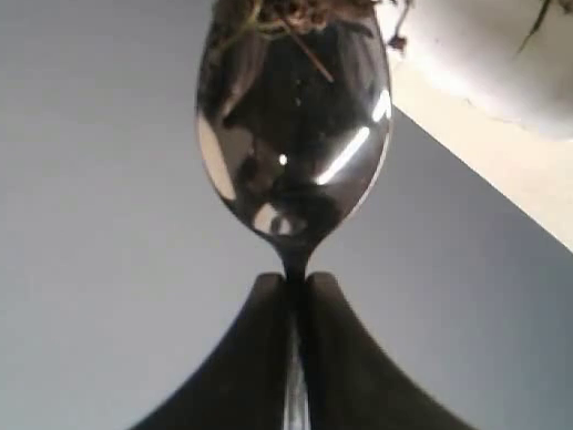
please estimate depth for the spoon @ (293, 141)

4.0 in

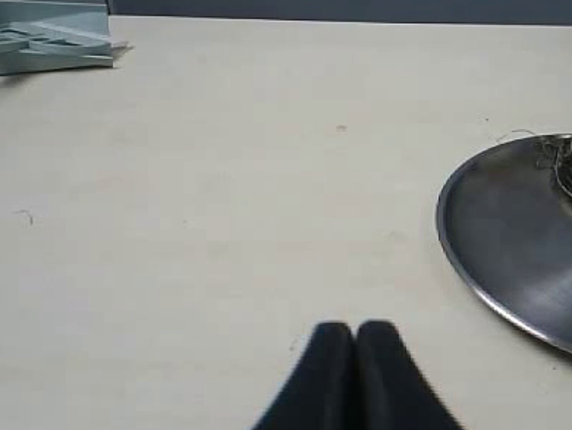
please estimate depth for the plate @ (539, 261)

15.1 in

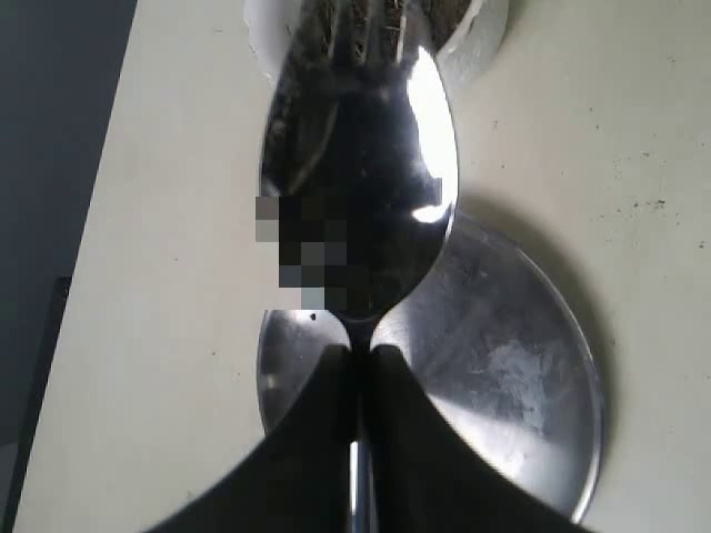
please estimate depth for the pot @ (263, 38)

10.1 in

